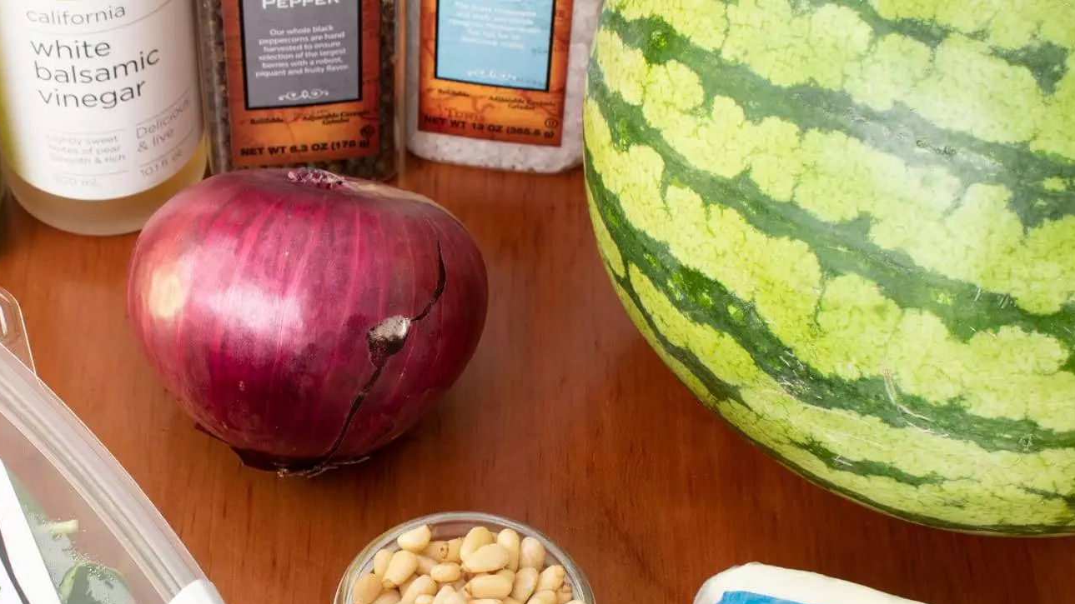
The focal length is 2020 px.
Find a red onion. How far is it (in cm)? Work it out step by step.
Location: (305, 311)
Edges: (129, 299), (484, 325)
Span in pixels = √((484 − 129)² + (325 − 299)²) = 356 px
Actual span ≈ 9.2 cm
Distance = focal length × actual span / span in pixels = 2020 × 9.2 / 356 = 52.2 cm
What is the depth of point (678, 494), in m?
0.566
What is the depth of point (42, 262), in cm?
63.0
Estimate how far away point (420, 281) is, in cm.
52.6
